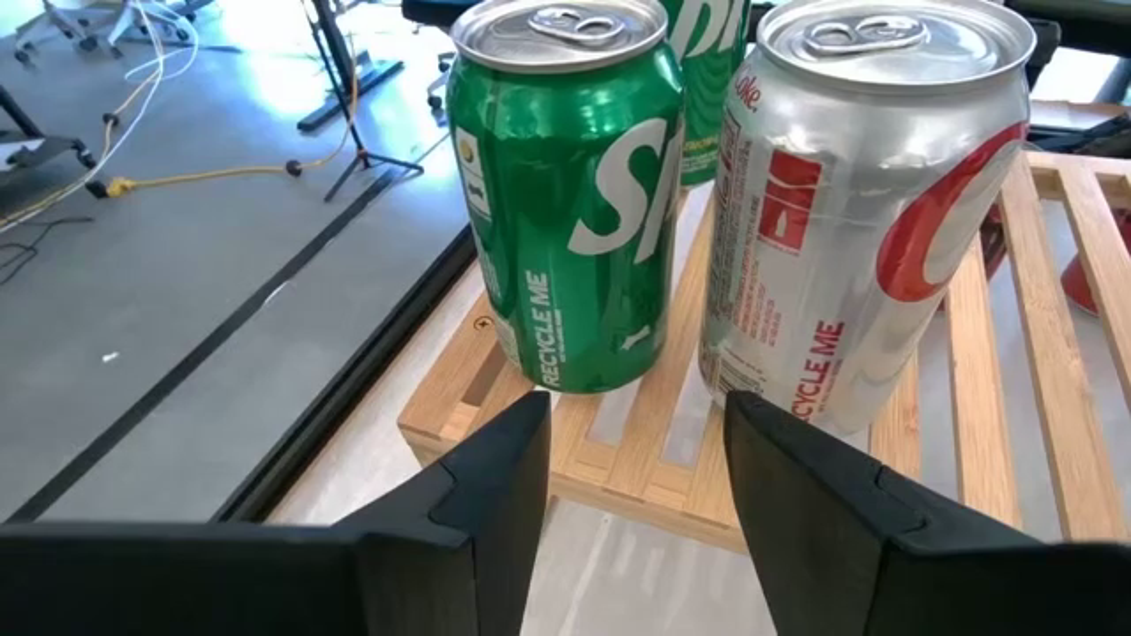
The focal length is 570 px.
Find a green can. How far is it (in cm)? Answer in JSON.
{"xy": [566, 186], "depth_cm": 14.2}
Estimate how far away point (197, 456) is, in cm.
144.6
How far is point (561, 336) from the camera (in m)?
0.183
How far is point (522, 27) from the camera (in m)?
0.140
